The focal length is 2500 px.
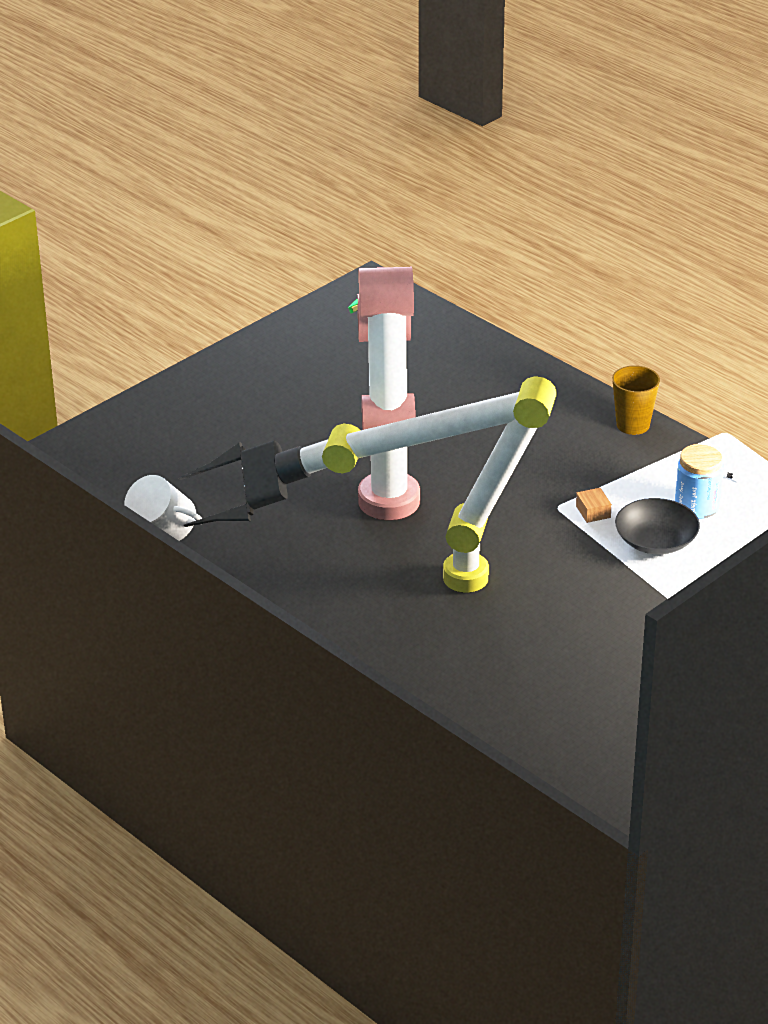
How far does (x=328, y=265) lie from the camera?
20.672 ft

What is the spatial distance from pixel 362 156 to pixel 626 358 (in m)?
1.170

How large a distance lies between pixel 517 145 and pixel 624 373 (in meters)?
2.331

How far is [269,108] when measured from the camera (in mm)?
6961

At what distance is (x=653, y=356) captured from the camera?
19.567 ft

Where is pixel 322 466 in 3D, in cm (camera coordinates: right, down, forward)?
(-10.3, -7.6, 419.7)

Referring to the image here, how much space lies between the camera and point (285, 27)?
7356 mm

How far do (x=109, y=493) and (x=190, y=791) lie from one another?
0.549 metres

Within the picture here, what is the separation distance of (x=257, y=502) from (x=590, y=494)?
59.9cm

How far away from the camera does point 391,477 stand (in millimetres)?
4347

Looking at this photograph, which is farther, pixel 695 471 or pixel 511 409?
pixel 695 471

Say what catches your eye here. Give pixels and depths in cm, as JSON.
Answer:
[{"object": "jar", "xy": [700, 479], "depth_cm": 431.6}, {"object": "bowl", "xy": [657, 525], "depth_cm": 435.5}]

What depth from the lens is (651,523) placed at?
4.357 meters

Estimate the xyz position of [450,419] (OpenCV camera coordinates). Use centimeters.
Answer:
(10.8, -15.0, 405.5)

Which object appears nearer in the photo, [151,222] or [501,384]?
[501,384]

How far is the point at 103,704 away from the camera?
454.4 cm

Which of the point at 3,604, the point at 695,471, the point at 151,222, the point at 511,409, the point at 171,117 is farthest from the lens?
the point at 171,117

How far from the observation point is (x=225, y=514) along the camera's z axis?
4.236 metres
